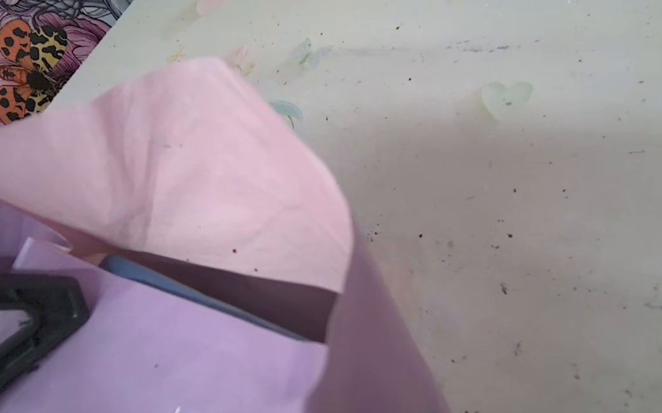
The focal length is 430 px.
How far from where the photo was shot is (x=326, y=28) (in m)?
0.427

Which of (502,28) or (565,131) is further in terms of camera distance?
(502,28)

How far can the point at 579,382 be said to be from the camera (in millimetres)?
185

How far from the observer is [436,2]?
1.244 feet

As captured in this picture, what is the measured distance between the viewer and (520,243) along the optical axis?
9.14 inches

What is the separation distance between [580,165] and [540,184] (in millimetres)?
24

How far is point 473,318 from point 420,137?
13.0cm

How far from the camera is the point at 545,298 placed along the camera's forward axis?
0.692 ft

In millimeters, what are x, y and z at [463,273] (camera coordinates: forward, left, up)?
(236, -75, -36)

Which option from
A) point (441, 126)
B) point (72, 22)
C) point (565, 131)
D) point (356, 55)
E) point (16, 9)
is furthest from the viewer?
point (72, 22)

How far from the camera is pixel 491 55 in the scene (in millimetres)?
319

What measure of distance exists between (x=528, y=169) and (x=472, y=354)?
112 millimetres

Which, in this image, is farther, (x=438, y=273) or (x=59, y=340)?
(x=438, y=273)

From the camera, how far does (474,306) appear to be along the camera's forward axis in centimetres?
22.4

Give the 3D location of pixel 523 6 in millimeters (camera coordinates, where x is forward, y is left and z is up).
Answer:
(333, -149, 144)

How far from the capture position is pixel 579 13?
12.02 inches

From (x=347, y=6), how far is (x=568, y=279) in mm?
327
